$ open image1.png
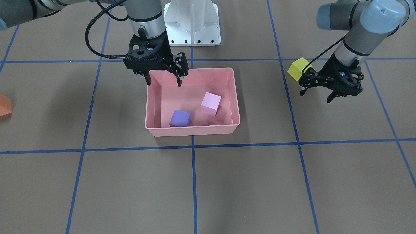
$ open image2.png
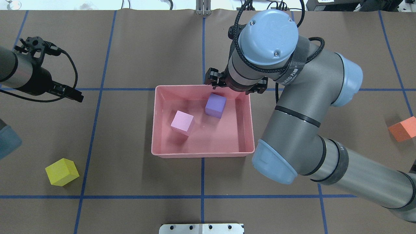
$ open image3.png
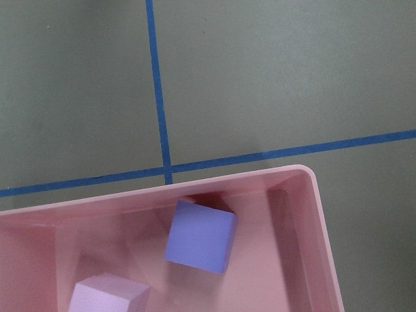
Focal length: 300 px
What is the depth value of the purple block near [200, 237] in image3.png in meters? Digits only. 0.303
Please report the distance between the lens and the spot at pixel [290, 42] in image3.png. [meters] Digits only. 0.406
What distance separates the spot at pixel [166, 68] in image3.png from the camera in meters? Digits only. 0.421
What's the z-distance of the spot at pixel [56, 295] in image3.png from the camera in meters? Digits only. 0.374
